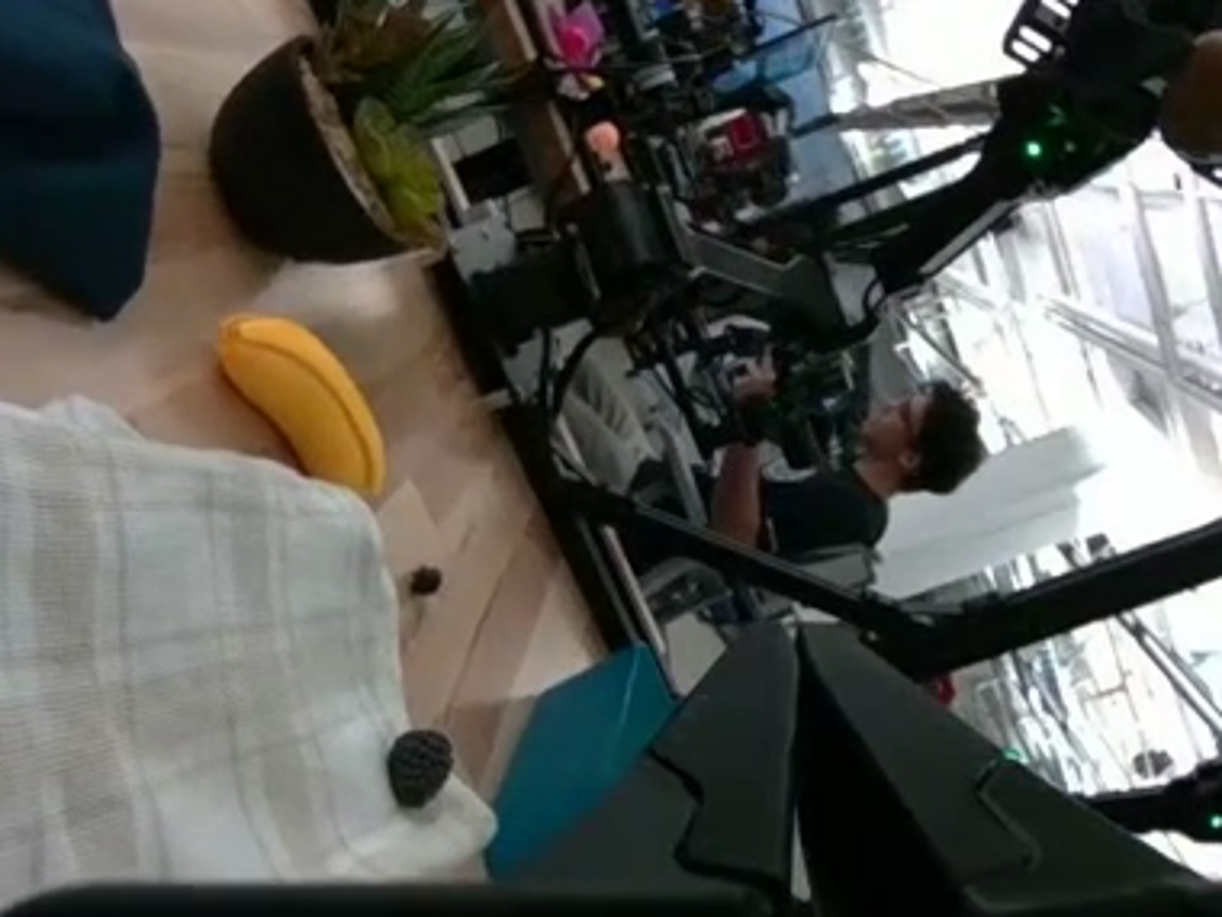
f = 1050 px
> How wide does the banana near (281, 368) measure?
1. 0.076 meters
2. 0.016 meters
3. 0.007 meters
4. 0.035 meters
4. 0.035 meters
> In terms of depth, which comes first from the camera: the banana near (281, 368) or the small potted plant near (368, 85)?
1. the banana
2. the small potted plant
1. the banana
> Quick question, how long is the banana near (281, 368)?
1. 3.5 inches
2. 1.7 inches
1. 3.5 inches
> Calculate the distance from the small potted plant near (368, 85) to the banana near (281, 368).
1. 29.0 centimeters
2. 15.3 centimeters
2. 15.3 centimeters
